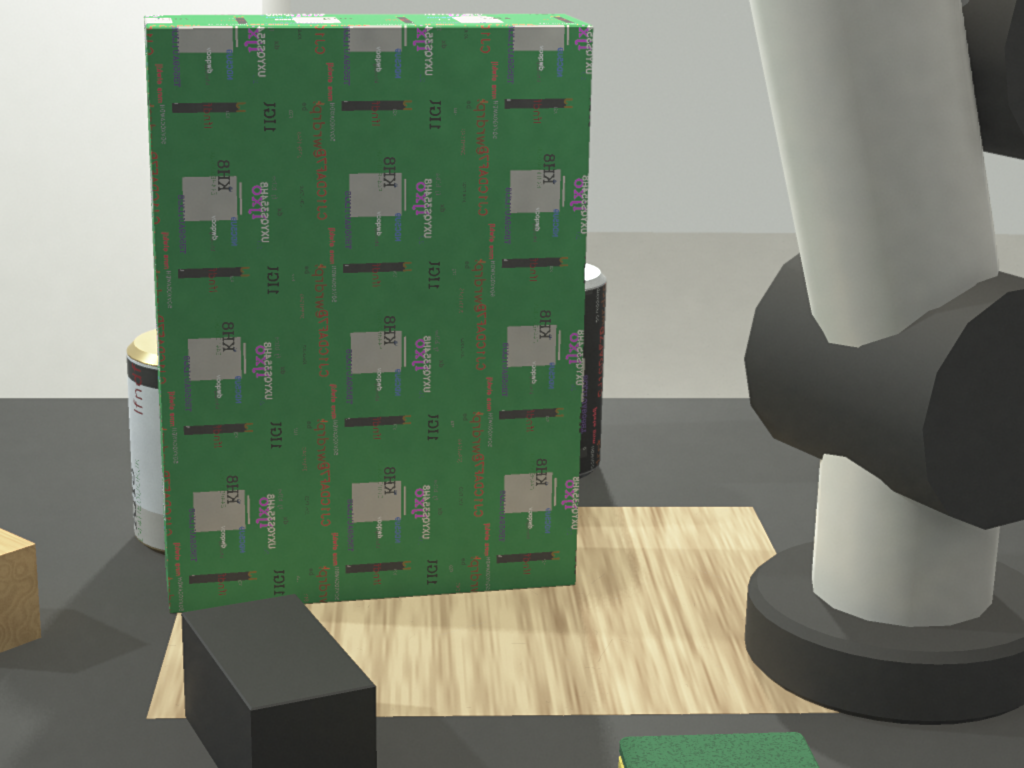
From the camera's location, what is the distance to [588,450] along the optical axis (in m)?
1.071

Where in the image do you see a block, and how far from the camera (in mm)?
[275, 689], 697 mm

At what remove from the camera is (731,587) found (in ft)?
3.034

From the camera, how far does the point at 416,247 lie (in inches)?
33.57

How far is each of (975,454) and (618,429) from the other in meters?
0.432

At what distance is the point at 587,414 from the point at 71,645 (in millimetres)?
348

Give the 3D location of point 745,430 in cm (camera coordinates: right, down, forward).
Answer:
(15.2, 3.0, 117.1)

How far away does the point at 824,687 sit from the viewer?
791 mm

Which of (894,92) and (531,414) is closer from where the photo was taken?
(894,92)

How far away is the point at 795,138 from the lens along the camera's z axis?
73.7cm

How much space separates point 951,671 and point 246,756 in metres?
0.302

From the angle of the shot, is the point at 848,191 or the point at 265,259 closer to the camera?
the point at 848,191

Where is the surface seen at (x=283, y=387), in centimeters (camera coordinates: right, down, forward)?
(-10.9, 0.2, 85.9)

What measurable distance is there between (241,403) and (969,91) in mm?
362

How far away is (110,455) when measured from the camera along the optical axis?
3.611ft

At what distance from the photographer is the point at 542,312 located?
876 mm

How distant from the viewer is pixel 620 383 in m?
3.974

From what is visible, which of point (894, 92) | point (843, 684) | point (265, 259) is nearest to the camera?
point (894, 92)
